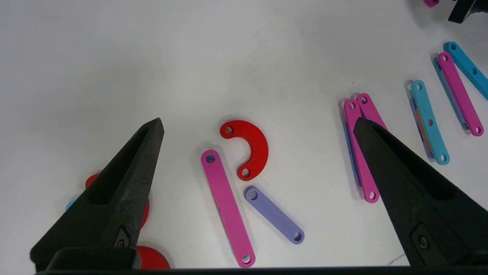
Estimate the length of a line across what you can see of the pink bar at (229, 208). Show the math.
Actual span ≈ 2.0 cm
Edge pixels: (219, 212), (237, 205)
Apparent span = √((237 - 219)² + (212 - 205)²) = 19 px
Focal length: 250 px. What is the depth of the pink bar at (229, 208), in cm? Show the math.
Distance from the camera = focal length · actual span / apparent span = 250 · 2.0 / 19 = 26.3 cm
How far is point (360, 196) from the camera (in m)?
0.306
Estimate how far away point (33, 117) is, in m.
0.235
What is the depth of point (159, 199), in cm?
25.3
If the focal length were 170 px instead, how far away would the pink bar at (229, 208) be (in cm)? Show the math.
Distance from the camera = focal length · actual span / apparent span = 170 · 2.0 / 19 = 17.9 cm
